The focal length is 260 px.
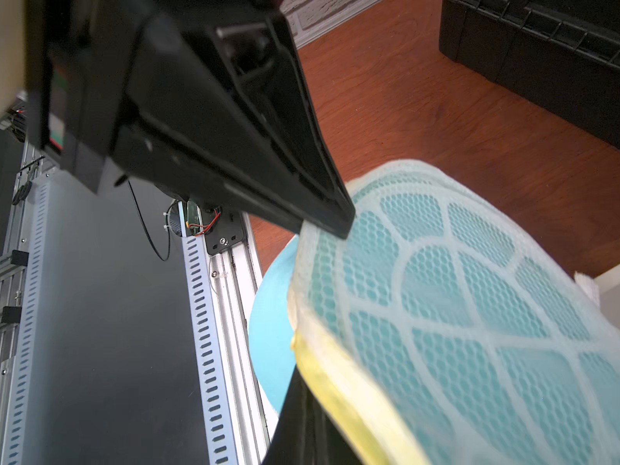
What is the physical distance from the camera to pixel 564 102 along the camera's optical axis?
0.314 metres

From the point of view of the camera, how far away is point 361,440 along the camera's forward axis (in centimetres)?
6.4

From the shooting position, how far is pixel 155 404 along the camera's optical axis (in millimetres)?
384

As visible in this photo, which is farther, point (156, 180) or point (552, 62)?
point (552, 62)

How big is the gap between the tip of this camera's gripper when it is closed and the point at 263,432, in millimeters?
307

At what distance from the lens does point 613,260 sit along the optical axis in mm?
279

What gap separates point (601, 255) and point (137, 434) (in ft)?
2.048

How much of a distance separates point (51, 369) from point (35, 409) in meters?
0.058

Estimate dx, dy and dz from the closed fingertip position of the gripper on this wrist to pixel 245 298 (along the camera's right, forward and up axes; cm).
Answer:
(-9.8, 29.6, -4.2)

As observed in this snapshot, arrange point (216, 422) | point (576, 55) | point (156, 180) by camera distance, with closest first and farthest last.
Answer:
1. point (156, 180)
2. point (576, 55)
3. point (216, 422)

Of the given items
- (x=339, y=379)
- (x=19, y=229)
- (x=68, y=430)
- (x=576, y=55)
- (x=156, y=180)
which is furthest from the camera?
(x=19, y=229)

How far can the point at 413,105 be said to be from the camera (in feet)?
1.312

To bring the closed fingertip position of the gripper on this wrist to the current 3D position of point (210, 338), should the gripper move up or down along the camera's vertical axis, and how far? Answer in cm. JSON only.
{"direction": "down", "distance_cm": 9.5}

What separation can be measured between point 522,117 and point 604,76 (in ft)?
0.288

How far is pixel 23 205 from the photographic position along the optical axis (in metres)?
0.602

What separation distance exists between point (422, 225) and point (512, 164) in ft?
1.001

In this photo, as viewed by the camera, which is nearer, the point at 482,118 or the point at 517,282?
the point at 517,282

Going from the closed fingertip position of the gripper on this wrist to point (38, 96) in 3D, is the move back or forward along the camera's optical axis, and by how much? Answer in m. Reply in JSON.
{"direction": "back", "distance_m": 0.026}

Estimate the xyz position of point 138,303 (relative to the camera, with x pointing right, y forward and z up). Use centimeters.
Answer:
(-28.5, 44.0, -11.0)

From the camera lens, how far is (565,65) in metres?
0.282

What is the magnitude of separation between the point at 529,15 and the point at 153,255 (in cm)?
59.9

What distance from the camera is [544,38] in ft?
0.902

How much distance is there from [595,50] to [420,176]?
0.920 ft

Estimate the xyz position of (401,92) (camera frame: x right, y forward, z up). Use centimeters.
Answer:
(14.6, 41.2, 20.9)

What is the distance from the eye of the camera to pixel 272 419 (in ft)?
1.099

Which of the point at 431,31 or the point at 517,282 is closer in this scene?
the point at 517,282

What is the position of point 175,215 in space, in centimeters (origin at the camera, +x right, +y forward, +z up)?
(-23.8, 46.6, 2.9)
